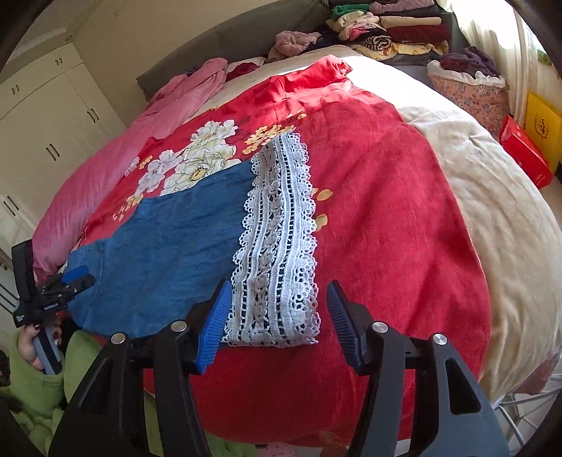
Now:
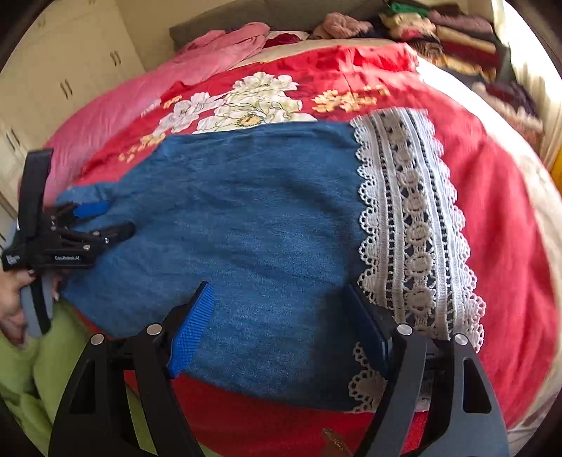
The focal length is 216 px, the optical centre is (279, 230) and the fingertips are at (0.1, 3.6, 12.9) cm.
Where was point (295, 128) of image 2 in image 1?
[220, 175]
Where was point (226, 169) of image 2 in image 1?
[176, 219]
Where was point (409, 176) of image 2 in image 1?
[275, 203]
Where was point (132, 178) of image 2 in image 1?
[121, 234]
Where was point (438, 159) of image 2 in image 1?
[302, 180]
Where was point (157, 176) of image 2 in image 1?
[138, 231]
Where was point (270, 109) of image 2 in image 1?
[213, 159]
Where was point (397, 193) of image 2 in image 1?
[266, 219]
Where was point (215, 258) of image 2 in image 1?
[166, 288]
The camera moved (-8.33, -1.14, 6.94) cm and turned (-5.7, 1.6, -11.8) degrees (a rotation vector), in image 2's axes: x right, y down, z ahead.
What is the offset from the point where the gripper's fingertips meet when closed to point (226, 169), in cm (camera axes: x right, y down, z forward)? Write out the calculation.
Same point in image 1: (176, 219)
Lens distortion: too large to triangulate
Estimated depth ≈ 17.1 cm
Right of the camera ≈ -4.4 cm
Down from the camera ≈ -5.1 cm
Offset = (right, down, depth) − fingertips = (-4.4, -5.1, 17.1) − (0.1, 3.6, 12.9) = (-4.5, -8.7, 4.2) cm
Between the fingers? no
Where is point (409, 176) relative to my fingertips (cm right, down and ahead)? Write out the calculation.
Same point in image 1: (275, 203)
Lens distortion: too large to triangulate
Estimated depth ≈ 11.3 cm
Right of the camera ≈ 8.1 cm
Down from the camera ≈ -3.4 cm
Offset = (right, down, depth) − fingertips = (8.1, -3.4, 11.3) − (0.1, 3.6, 12.9) = (8.0, -7.0, -1.6) cm
Between the fingers? no
